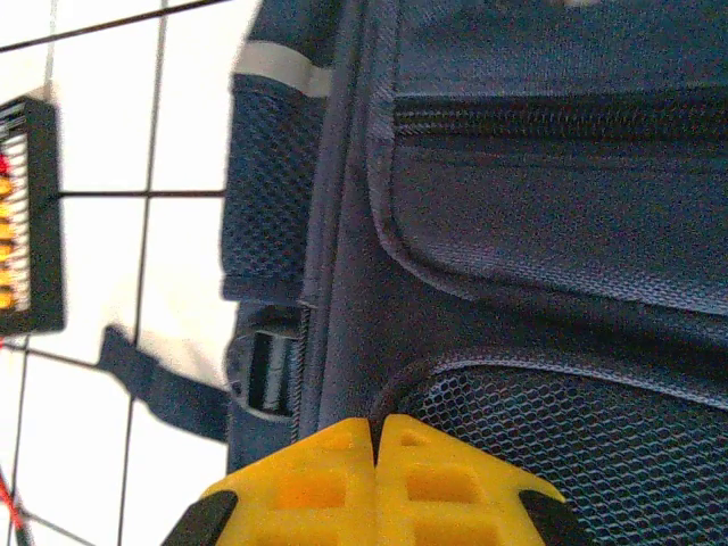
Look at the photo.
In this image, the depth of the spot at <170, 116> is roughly 23.8 cm.
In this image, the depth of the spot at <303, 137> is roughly 14.1 cm.
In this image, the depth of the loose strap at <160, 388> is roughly 23.4 cm.
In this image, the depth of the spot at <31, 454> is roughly 27.9 cm.
